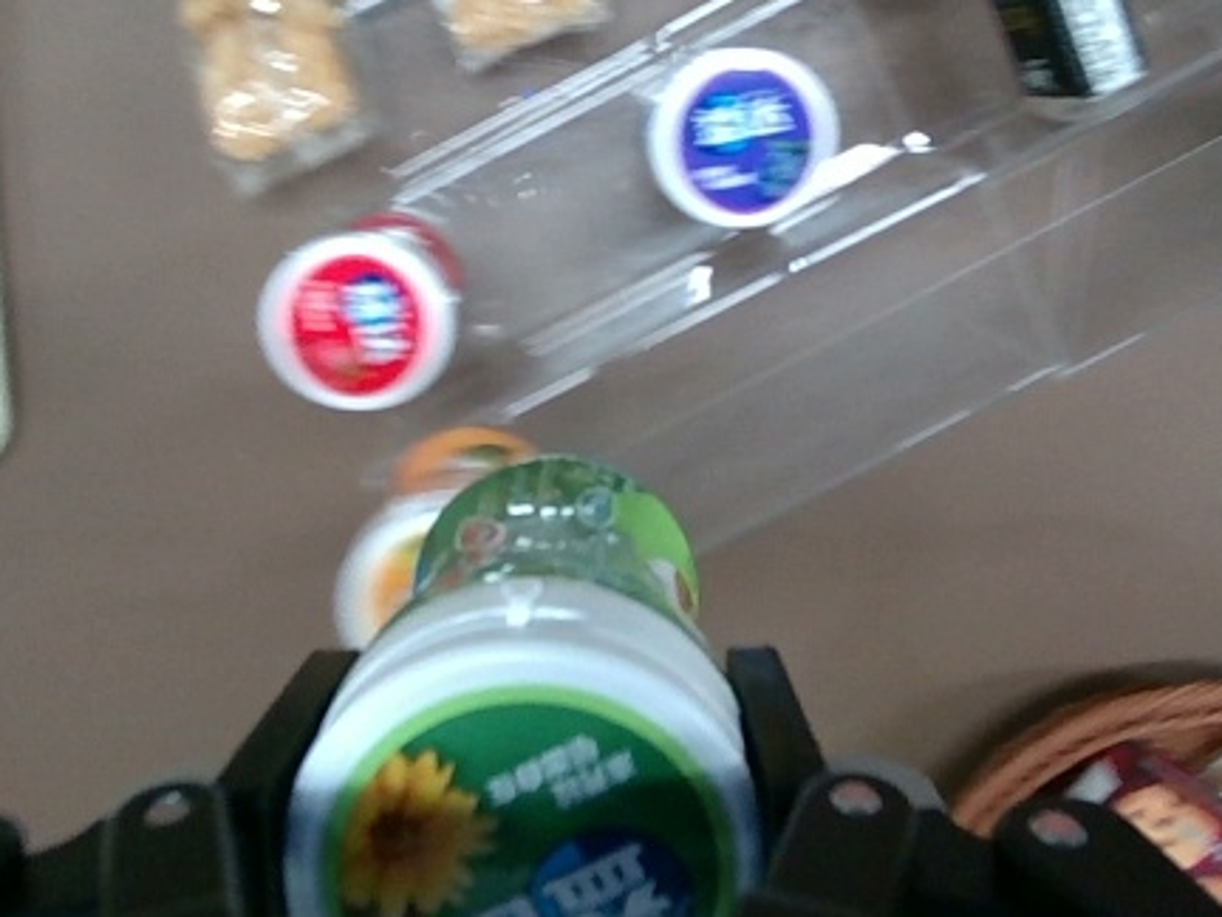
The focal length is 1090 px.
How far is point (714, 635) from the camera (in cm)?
54.6
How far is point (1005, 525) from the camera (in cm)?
54.4
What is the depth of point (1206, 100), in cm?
50.8
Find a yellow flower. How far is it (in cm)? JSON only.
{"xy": [417, 833], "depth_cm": 12.0}
